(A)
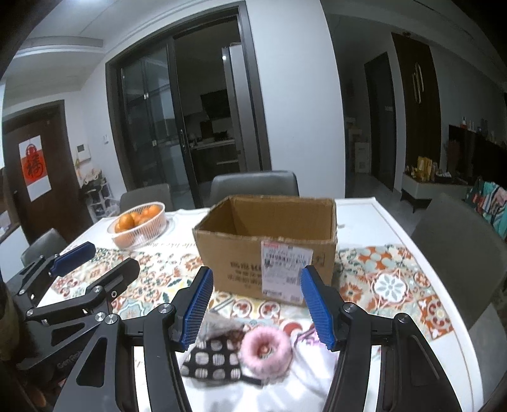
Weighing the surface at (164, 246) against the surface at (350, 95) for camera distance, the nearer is the surface at (164, 246).
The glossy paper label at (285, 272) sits 28.8cm from the camera.
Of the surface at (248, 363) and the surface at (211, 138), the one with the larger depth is the surface at (211, 138).
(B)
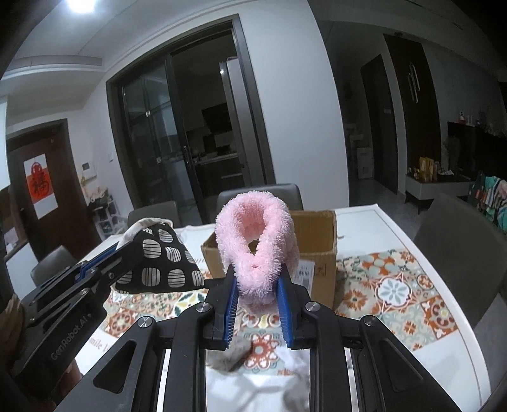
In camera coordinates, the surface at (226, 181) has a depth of 355.7cm.
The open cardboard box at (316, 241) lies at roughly 40.9cm from the camera.
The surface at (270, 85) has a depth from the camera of 120.9cm.
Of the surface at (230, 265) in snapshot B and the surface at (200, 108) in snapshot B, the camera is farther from the surface at (200, 108) in snapshot B.
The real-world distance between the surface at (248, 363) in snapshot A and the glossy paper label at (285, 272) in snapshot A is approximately 14.6cm.
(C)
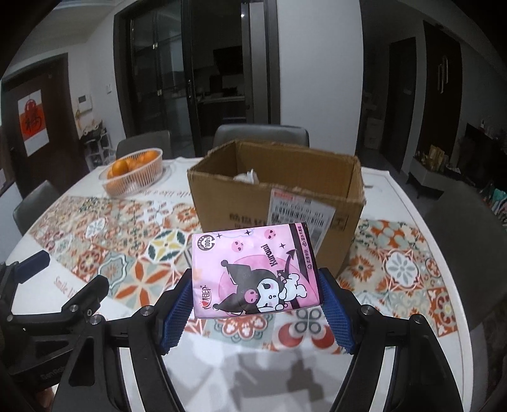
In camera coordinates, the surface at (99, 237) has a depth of 37.6cm.
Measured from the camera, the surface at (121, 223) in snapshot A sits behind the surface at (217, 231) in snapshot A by 20.9cm.
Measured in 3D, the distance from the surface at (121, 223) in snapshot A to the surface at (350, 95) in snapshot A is 386.9cm.
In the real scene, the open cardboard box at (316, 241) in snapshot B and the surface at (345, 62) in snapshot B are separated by 378.6cm, point to point.
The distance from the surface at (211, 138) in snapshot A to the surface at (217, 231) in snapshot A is 367.3cm.
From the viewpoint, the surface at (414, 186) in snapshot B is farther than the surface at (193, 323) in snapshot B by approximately 171.0cm.
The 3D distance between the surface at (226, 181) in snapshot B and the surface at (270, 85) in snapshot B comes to 245.9cm.
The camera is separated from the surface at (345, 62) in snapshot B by 241.1cm.
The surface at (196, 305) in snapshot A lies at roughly 8.6cm from the camera.
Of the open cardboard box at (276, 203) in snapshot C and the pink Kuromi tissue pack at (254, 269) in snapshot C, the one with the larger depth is the open cardboard box.
